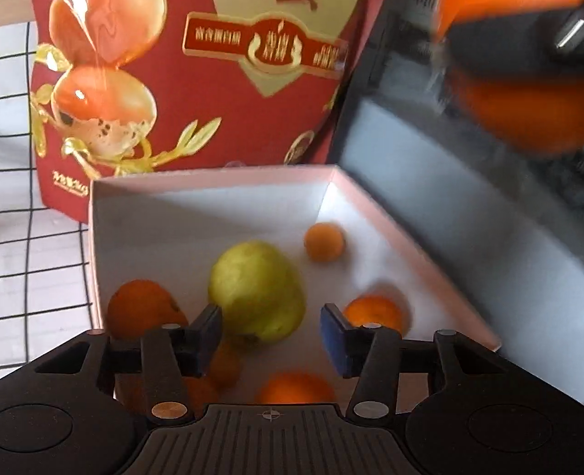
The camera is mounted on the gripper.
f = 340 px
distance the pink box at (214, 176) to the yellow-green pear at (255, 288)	3.7 inches
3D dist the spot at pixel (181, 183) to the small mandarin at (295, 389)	5.9 inches
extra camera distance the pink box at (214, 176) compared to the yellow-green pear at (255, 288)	2.1 inches
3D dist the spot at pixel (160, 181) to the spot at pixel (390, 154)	7.3 inches
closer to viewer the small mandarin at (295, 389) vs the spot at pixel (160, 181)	the small mandarin at (295, 389)
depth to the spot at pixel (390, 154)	10.9 inches
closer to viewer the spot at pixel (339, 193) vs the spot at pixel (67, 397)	the spot at pixel (67, 397)
